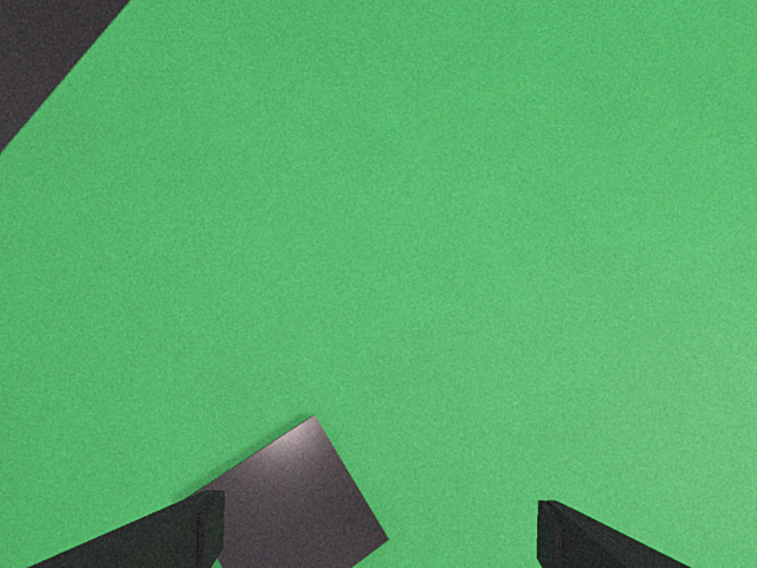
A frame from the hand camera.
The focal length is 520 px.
Question: lateral offset of the tile near x=295, y=507 from the gripper fingers? Use a full sentence.
Answer: The TCP must translate sideways to align with the tile near x=295, y=507, by 1.8 inches to the left.

Question: gap between jaw tips and point x=493, y=404? Use a full sentence.
Answer: Distance from the claw tips to point x=493, y=404 is estimated at 7.1 inches.

Question: how far to point x=1, y=322 from the fingertips
Use a full sentence.
Answer: Point x=1, y=322 sits 9.3 inches from the gripper's fingertips.

Question: Is the separation between point x=515, y=453 and the tool tip below 10 inches?
Answer: Yes

